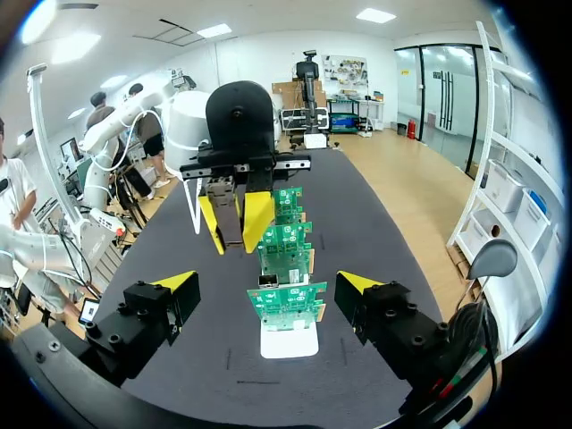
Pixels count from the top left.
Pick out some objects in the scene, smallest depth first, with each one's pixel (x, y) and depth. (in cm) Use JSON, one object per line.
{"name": "green circuit board", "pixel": [286, 307], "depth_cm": 15.9}
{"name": "green circuit board", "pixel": [288, 238], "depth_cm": 20.9}
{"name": "green circuit board", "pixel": [292, 267], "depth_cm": 24.2}
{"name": "green circuit board", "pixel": [285, 200], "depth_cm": 26.8}
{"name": "green circuit board", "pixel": [298, 216], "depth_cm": 28.6}
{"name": "white storage bin", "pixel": [148, 174], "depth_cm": 259.6}
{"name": "cardboard box", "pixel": [294, 86], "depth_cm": 293.9}
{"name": "red fire extinguisher", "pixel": [412, 125], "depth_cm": 295.2}
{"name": "cardboard box", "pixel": [290, 100], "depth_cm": 313.2}

